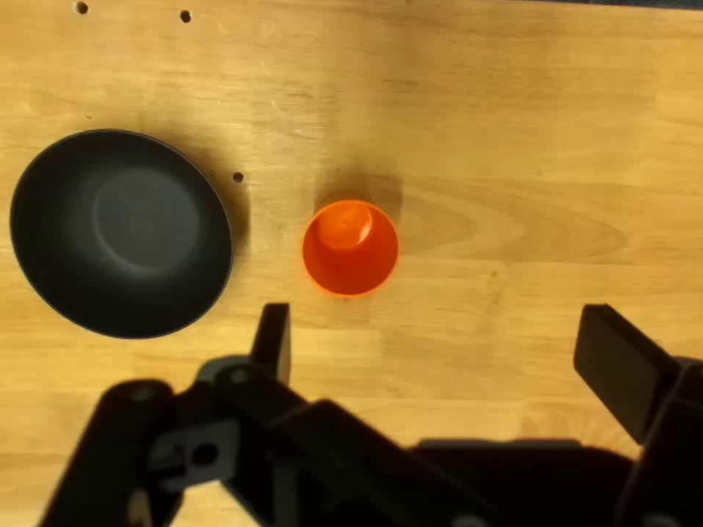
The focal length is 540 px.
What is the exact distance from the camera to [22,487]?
57.2cm

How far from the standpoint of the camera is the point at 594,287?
52.3 cm

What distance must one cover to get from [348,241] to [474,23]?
20.5cm

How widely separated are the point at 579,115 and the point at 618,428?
0.338m

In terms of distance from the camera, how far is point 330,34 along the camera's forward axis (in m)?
0.432

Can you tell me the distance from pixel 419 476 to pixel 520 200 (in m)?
0.445

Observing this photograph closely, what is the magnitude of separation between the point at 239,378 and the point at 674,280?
53.0cm

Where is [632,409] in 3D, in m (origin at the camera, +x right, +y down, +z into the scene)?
(0.069, 0.036, 0.134)

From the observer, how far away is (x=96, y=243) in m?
0.474

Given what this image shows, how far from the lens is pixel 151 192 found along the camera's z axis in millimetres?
463

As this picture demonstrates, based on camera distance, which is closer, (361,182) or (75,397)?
(361,182)

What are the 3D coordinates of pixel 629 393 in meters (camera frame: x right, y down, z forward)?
(0.069, 0.032, 0.135)

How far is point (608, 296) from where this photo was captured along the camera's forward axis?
52.7cm

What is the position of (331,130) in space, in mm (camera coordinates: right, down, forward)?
(-17, -113, 458)

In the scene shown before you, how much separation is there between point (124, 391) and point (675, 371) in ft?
0.393

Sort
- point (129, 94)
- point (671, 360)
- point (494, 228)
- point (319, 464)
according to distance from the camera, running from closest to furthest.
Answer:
point (319, 464) → point (671, 360) → point (129, 94) → point (494, 228)

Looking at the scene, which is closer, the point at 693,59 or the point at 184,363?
the point at 693,59

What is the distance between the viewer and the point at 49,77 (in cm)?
43.2

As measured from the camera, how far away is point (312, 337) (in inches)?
20.71

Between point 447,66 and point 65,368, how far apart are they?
45.7 centimetres

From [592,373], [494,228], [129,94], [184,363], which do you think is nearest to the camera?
[592,373]

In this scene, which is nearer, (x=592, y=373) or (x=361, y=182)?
(x=592, y=373)

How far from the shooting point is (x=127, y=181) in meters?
0.459
